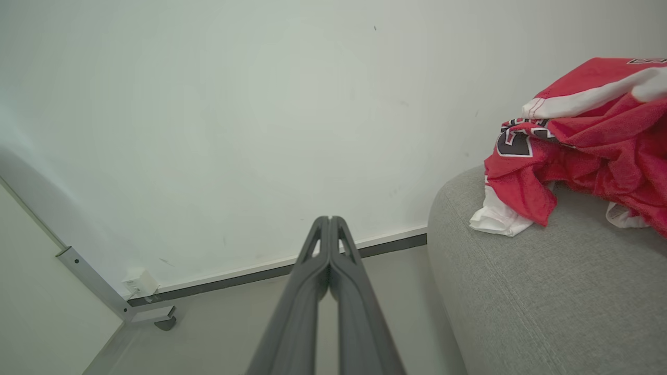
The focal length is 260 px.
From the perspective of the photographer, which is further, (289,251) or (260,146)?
(289,251)

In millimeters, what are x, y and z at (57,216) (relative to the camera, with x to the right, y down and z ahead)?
(-946, 33, 842)

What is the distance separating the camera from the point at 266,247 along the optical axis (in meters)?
0.846

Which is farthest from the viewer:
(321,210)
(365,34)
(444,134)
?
(321,210)

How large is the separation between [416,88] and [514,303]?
496 mm

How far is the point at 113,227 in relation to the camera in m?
0.844

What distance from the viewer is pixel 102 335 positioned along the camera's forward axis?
2.518 ft

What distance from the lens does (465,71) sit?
1.788 feet

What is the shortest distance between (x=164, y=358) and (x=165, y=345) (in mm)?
54

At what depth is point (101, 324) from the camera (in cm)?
77.3

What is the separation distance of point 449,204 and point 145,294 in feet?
3.557

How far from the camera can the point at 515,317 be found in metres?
0.227

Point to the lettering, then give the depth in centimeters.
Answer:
[513,141], 27.0 centimeters

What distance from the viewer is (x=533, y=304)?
0.719 feet

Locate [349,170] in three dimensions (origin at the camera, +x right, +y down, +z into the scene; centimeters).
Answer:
(4.9, -10.2, 68.5)

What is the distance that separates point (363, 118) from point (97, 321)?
1.005 metres

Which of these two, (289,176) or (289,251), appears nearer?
(289,176)

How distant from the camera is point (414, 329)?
583 mm
